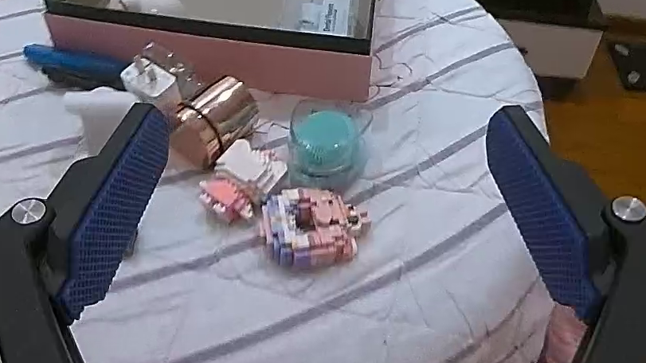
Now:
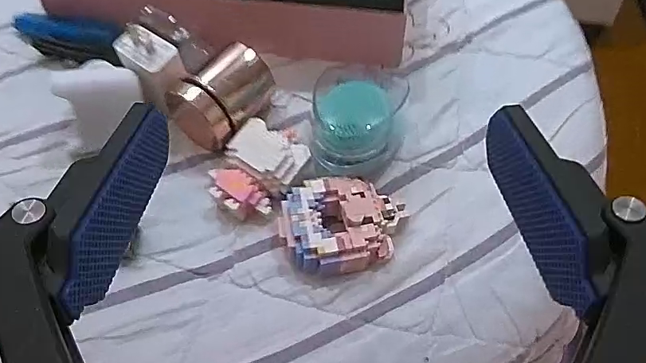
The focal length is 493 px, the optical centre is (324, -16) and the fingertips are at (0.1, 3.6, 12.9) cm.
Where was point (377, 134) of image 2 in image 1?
[343, 153]
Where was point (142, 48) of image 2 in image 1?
[146, 76]
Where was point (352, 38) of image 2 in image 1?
[325, 76]
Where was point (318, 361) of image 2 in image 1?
[290, 341]
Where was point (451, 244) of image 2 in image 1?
[407, 248]
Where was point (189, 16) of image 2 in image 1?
[186, 53]
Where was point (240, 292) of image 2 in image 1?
[224, 282]
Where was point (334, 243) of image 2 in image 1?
[305, 239]
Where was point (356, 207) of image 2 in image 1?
[325, 211]
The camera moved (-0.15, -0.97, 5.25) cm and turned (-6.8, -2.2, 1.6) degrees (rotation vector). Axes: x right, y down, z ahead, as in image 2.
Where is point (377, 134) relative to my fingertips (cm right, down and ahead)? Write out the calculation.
Same point in image 1: (343, 153)
Lens distortion: too large to triangulate
Depth ≈ 24.2 cm
Right of the camera ≈ 2.7 cm
Down from the camera ≈ 7.6 cm
Offset = (right, down, depth) - fingertips = (2.7, 7.6, 24.2) - (0.1, 3.6, 12.9) = (2.6, 4.0, 11.3) cm
If I closed now, would that point be between the fingertips? no
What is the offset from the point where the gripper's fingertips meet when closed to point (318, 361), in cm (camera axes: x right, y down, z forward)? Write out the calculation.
Same point in image 1: (290, 341)
Lens distortion: too large to triangulate
Depth ≈ 17.1 cm
Right of the camera ≈ -0.3 cm
Down from the camera ≈ 16.7 cm
Offset = (right, down, depth) - fingertips = (-0.3, 16.7, 17.1) - (0.1, 3.6, 12.9) = (-0.4, 13.1, 4.2) cm
If I closed now, would that point be between the fingertips? no
